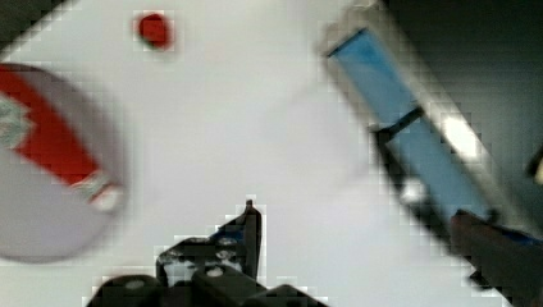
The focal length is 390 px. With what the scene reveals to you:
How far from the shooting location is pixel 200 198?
487 millimetres

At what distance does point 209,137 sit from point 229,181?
60 mm

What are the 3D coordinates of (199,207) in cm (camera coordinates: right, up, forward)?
(-9.7, -7.2, 48.7)

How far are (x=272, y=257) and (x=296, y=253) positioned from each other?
0.030 meters

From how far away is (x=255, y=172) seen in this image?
1.599 feet

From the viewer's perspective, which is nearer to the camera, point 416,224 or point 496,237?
point 496,237

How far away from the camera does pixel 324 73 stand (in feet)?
1.621

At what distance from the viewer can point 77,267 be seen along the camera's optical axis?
1.616 feet

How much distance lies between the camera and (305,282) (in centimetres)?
48.4

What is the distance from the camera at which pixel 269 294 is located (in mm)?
85

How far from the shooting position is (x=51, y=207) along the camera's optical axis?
0.493 m

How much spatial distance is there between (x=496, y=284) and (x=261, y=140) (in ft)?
1.215

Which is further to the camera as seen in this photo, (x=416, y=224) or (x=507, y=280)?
(x=416, y=224)

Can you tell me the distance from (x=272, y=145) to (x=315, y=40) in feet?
0.468

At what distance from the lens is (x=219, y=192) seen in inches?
19.16

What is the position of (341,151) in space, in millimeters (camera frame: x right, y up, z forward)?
(78, -3, 486)

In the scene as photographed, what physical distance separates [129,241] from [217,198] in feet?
0.395

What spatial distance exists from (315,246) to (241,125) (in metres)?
0.174

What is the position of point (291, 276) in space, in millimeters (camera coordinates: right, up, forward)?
(17, -156, 485)

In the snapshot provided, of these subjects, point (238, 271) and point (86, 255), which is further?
point (86, 255)

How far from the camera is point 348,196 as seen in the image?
1.588ft
